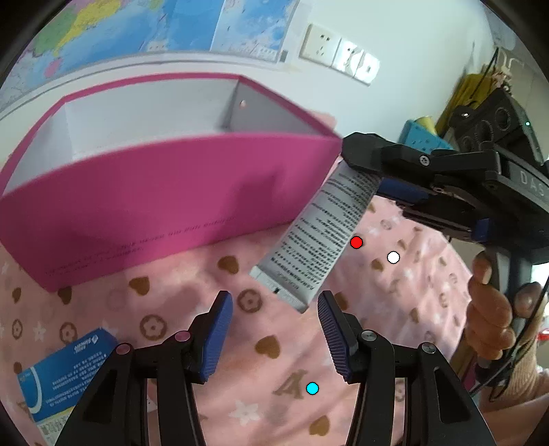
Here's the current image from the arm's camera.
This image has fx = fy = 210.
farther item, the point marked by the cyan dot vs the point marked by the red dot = point marked by the red dot
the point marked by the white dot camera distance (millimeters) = 233
